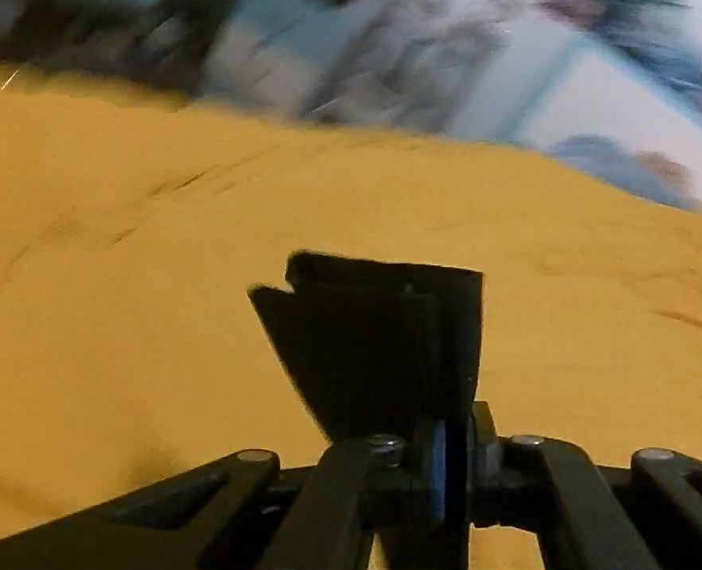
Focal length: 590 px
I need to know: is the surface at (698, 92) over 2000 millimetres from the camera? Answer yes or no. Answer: no
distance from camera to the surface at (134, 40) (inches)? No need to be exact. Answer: 71 inches
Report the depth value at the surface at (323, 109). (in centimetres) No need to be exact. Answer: 166 centimetres
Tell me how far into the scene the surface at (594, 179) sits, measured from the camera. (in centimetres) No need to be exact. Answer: 118 centimetres
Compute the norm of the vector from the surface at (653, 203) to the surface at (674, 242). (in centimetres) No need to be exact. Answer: 13 centimetres
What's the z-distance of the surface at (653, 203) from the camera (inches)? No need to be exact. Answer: 49 inches
